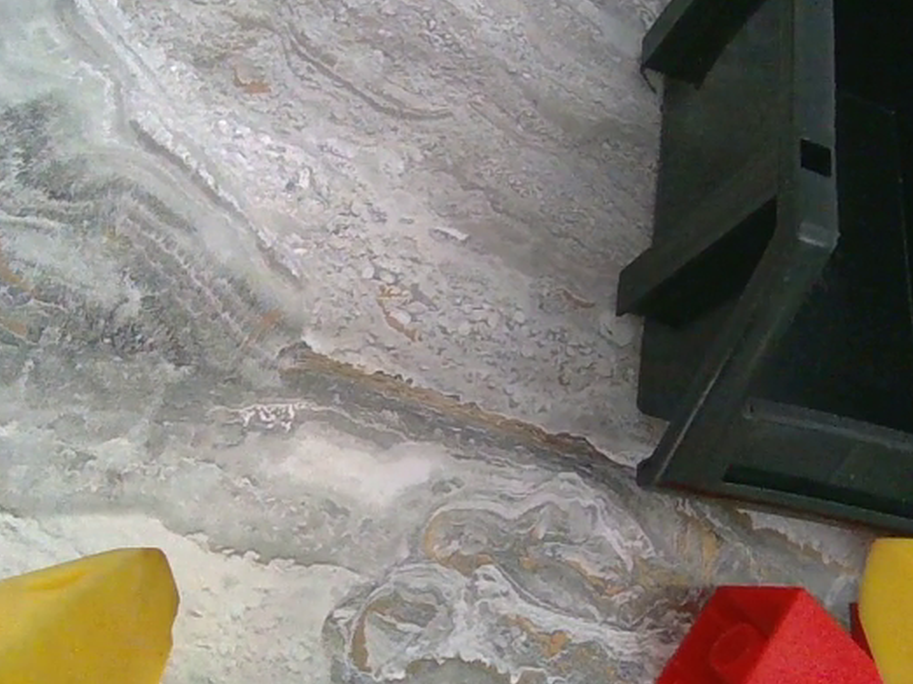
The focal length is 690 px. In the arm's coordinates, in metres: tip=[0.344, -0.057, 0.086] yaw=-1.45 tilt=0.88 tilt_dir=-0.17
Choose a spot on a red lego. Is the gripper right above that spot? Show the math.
Red lego: at (784, 665)
Going straight down, the gripper lands at: (409, 591)
Gap right in the image ≈ 0.076 m
Gap up in the image ≈ -0.015 m
Image right, in the arm's axes = (cos(yaw), sin(yaw)) = (cos(-1.45), sin(-1.45)) = (0.121, -0.993)
Image up, in the arm's axes = (-sin(yaw), cos(yaw)) = (0.993, 0.121)
Move = gap right × image right + gap up × image up = 0.076 × (0.121, -0.993) + (-0.015) × (0.993, 0.121) = (-0.006, -0.077) m
Target = tip + move = (0.344, -0.057) + (-0.006, -0.077) = (0.338, -0.134) m
Length of the move = √((-0.006)² + (-0.077)²) = 0.077 m
Lined up (within 0.02 m)? 0.077 ≥ 0.02, so no
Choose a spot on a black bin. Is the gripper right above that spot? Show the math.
Black bin: at (810, 237)
Going straight down, the gripper lands at: (409, 591)
Gap right in the image ≈ 0.053 m
Gap up in the image ≈ 0.059 m
Image right, in the arm's axes = (cos(yaw), sin(yaw)) = (cos(-1.45), sin(-1.45)) = (0.121, -0.993)
Image up, in the arm's axes = (-sin(yaw), cos(yaw)) = (0.993, 0.121)
Move = gap right × image right + gap up × image up = 0.053 × (0.121, -0.993) + 0.059 × (0.993, 0.121) = (0.065, -0.045) m
Target = tip + move = (0.344, -0.057) + (0.065, -0.045) = (0.409, -0.102) m
Length of the move = √(0.065² + (-0.045)²) = 0.079 m
Lined up (within 0.02 m)? 0.079 ≥ 0.02, so no
